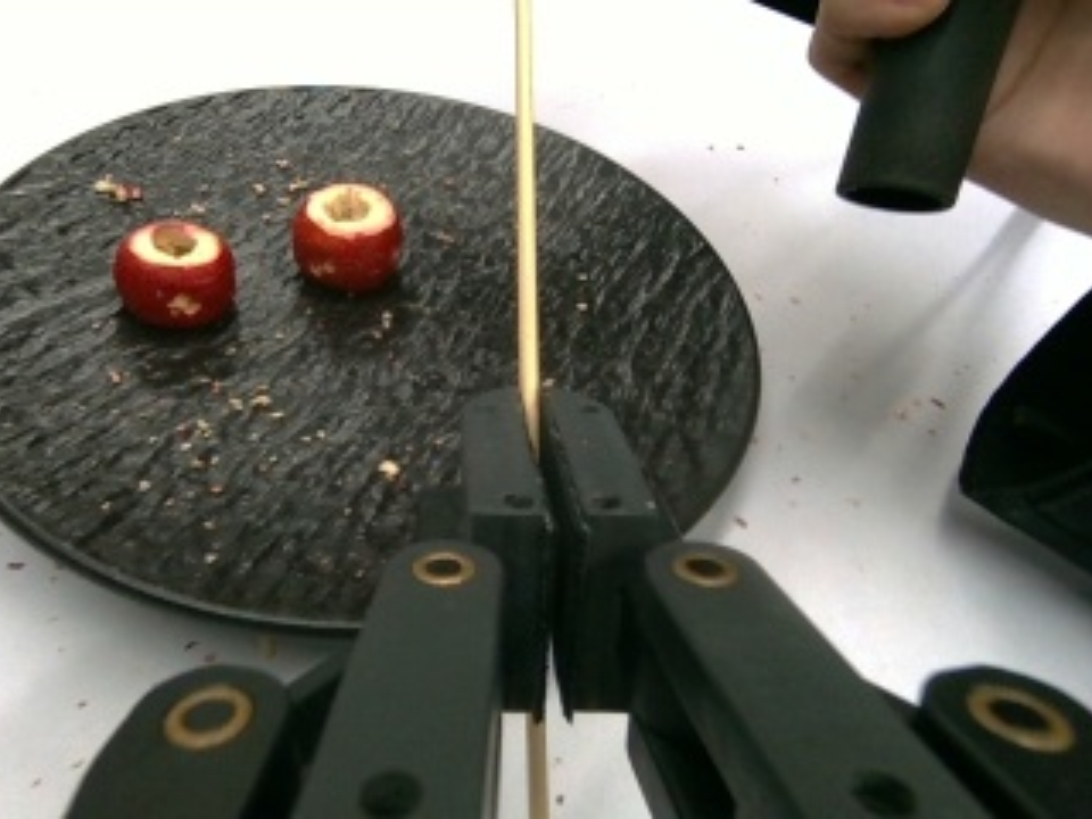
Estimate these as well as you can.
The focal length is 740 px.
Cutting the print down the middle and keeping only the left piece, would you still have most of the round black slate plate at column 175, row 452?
Yes
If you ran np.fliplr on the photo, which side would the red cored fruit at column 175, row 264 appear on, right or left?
Right
